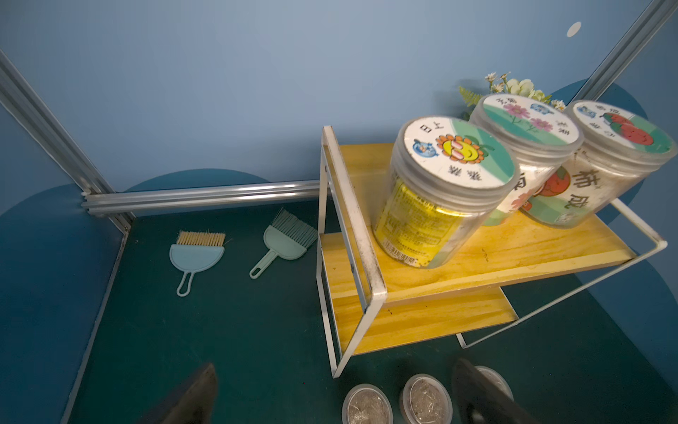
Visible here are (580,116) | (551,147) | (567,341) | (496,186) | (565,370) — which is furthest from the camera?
(567,341)

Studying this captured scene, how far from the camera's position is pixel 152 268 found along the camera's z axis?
1.724ft

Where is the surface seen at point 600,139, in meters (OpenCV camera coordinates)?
(0.217, -0.069, 0.193)

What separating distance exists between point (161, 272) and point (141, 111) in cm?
30.6

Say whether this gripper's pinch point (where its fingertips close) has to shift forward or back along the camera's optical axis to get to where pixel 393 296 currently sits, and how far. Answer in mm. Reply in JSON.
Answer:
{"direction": "forward", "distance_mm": 94}

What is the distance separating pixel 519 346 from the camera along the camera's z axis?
0.51 metres

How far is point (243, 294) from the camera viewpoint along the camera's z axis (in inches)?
20.16

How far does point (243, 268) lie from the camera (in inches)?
21.48

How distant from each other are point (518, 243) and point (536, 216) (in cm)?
4.4

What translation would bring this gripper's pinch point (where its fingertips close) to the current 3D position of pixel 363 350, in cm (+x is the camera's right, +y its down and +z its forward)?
(3.9, 10.6, 22.9)

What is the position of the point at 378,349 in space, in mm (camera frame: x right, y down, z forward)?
(61, 156, 329)

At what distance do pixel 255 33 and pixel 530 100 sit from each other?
1.280ft

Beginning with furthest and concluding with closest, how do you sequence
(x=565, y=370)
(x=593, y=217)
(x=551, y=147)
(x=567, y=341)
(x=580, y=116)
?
(x=567, y=341), (x=565, y=370), (x=593, y=217), (x=580, y=116), (x=551, y=147)

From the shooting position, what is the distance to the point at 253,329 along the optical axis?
474 mm

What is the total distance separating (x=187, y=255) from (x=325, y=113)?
43.1cm

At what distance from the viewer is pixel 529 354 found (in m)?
0.50

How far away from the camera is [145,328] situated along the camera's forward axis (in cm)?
45.8

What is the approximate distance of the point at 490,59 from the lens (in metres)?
0.49

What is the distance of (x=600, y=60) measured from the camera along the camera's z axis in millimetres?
546

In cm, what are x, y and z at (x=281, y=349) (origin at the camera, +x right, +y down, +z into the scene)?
(-10.1, 21.9, 45.8)

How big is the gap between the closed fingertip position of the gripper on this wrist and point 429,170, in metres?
0.11

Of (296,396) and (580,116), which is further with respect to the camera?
(296,396)

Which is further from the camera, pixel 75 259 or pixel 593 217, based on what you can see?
pixel 75 259

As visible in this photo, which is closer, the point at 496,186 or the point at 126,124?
the point at 496,186

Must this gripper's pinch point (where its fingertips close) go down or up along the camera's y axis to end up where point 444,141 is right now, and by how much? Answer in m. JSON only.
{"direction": "up", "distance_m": 0.106}

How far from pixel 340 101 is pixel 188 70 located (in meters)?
0.28

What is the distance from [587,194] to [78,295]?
2.519 ft
